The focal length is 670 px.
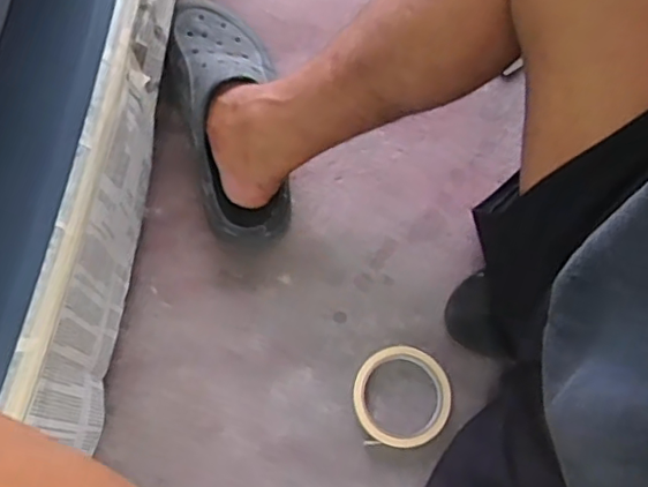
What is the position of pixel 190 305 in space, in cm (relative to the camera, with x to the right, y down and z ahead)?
(-14.2, 6.6, 71.8)

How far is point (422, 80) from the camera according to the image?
57.0 centimetres

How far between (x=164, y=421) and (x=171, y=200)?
239 millimetres

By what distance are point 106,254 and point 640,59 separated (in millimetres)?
467

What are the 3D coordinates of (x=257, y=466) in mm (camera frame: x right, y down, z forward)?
(-66, 221, 667)

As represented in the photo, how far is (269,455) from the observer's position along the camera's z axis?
669 mm

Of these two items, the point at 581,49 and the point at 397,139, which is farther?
the point at 397,139

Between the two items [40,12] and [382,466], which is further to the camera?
[382,466]

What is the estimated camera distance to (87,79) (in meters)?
0.56

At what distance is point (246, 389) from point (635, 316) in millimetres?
412

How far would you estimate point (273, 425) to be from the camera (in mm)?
673

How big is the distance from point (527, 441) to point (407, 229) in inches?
11.01

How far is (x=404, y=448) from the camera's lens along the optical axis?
2.158 feet

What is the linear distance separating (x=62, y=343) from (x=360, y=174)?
373mm

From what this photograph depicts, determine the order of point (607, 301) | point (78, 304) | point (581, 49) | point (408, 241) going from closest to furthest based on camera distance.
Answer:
1. point (607, 301)
2. point (581, 49)
3. point (78, 304)
4. point (408, 241)

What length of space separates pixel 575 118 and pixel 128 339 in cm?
48.4

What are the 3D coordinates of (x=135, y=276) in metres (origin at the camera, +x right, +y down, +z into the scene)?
(-0.204, 0.035, 0.726)

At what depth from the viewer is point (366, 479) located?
26.00 inches

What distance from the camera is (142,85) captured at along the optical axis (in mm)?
644

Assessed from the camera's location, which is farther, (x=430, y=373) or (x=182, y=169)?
(x=182, y=169)

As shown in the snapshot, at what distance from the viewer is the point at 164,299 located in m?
0.72

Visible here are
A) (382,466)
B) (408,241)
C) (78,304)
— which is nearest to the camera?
(78,304)

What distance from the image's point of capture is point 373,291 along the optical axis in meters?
0.72
